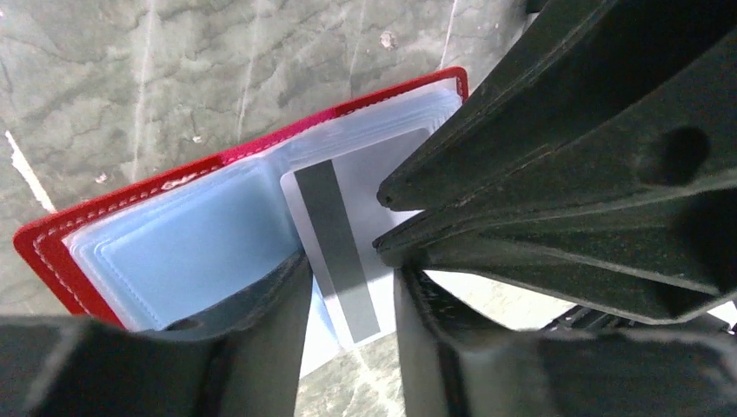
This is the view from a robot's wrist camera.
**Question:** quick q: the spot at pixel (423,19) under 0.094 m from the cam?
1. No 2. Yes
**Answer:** 1. No

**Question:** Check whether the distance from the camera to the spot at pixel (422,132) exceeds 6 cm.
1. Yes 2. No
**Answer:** 1. Yes

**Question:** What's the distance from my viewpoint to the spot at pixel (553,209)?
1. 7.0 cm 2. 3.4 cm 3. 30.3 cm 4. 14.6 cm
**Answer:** 1. 7.0 cm

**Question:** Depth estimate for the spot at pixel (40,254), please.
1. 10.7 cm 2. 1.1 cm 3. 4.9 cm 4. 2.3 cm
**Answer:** 1. 10.7 cm

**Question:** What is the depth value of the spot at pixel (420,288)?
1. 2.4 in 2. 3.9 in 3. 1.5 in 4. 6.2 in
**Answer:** 2. 3.9 in

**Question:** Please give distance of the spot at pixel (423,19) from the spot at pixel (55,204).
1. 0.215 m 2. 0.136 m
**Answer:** 2. 0.136 m

